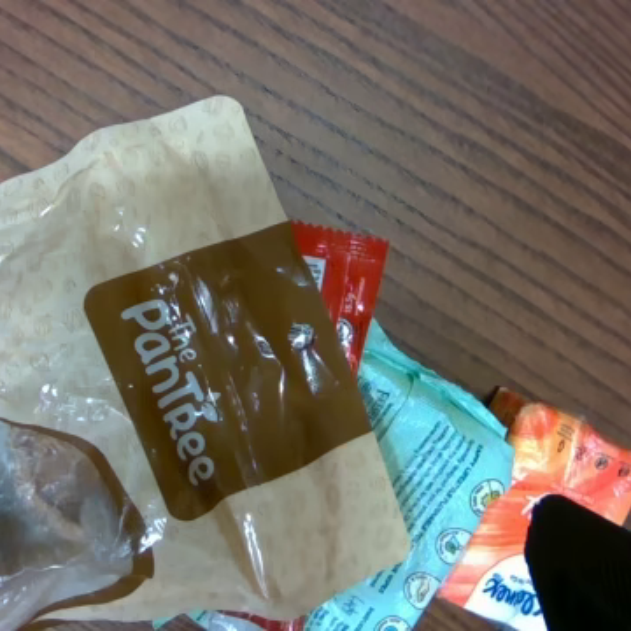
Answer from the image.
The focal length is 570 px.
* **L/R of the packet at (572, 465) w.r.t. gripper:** right
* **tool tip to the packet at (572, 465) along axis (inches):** 3.2
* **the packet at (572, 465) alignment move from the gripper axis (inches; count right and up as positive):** [4.1, -2.1]
